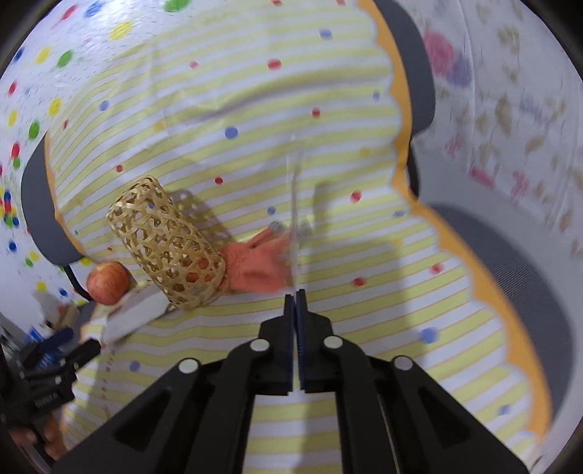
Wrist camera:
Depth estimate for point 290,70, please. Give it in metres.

0.196 m.

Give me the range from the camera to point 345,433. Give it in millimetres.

Its depth is about 38 mm.

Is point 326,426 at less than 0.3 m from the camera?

Yes

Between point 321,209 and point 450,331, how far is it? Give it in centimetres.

Around 22.6 cm, point to point.

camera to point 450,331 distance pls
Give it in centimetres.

Looks like 14.0 cm.

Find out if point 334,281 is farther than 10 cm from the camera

Yes

